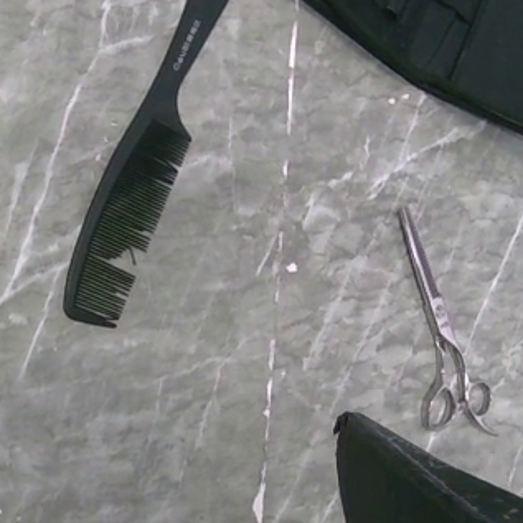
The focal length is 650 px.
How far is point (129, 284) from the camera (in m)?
0.343
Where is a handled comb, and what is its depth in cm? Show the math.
Location: (139, 218)
Edges: (124, 132), (183, 156)
Apparent size = sqrt((183 - 124)^2 + (156 - 132)^2) = 64 px
Physical size: about 3.4 cm
Distance from the camera = focal length * physical size / apparent size = 650 * 3.4 / 64 = 34.5 cm
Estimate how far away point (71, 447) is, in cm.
34.0
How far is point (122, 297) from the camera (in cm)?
34.3
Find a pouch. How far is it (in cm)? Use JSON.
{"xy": [477, 20], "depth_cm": 39.1}
